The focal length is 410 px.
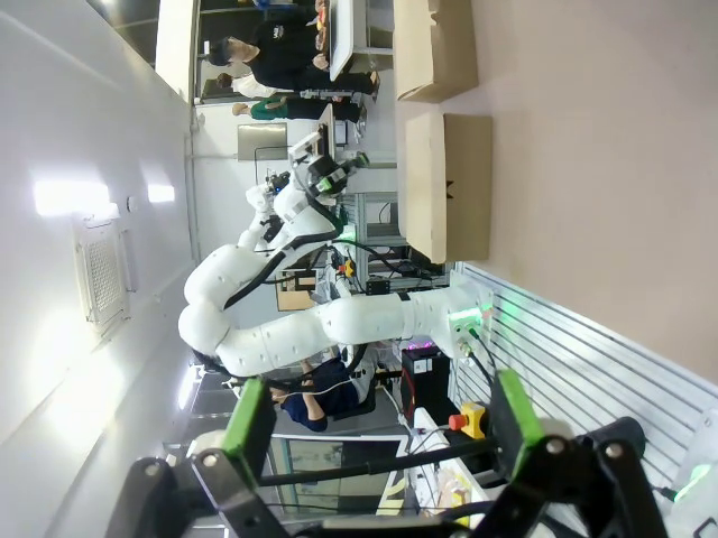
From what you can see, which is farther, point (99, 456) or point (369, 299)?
point (99, 456)

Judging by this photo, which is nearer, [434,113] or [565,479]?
[565,479]

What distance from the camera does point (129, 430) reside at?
8.769 feet

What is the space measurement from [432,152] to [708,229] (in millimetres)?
450

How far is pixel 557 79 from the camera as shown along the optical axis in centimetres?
42.3

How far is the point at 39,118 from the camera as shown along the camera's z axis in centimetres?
185.3

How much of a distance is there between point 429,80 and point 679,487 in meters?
0.728

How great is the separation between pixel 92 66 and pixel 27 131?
1.214 m

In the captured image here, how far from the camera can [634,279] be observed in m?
0.349

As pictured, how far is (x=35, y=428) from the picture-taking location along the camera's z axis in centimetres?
153.8

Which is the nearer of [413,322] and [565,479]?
[565,479]

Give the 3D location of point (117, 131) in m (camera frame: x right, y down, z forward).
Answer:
(-2.243, -1.349, 3.107)

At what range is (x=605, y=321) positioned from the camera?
0.396 meters

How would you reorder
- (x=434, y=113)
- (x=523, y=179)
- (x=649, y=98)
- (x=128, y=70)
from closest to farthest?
(x=649, y=98)
(x=523, y=179)
(x=434, y=113)
(x=128, y=70)

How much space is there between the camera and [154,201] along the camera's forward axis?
404.0cm

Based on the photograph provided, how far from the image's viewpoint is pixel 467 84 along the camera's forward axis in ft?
2.041

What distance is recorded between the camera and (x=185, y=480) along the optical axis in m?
0.100

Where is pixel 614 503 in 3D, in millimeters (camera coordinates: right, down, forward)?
(68, 60, 80)

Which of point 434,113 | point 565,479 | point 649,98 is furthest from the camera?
point 434,113

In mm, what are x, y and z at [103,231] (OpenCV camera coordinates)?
(-2059, -370, 2793)

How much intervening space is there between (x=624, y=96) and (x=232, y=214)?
583.2cm

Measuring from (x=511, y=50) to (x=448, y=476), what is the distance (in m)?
0.933

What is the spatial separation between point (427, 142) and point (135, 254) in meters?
3.556
